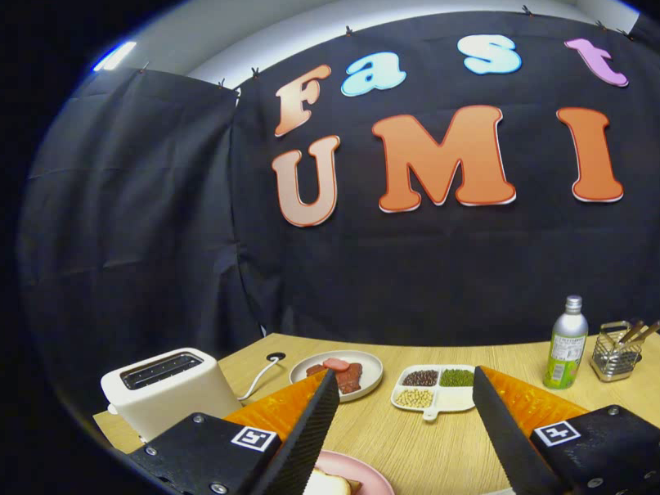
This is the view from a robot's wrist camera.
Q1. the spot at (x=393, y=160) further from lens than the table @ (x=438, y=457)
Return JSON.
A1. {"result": true}

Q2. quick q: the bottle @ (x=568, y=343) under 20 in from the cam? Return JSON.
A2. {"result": true}

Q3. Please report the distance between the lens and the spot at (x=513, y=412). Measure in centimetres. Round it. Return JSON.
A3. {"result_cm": 7}

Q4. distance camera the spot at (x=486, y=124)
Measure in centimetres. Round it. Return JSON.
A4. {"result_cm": 55}

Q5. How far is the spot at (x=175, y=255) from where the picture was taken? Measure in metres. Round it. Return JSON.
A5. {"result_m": 0.98}

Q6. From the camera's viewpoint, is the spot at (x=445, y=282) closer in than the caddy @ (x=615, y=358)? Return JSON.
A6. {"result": false}

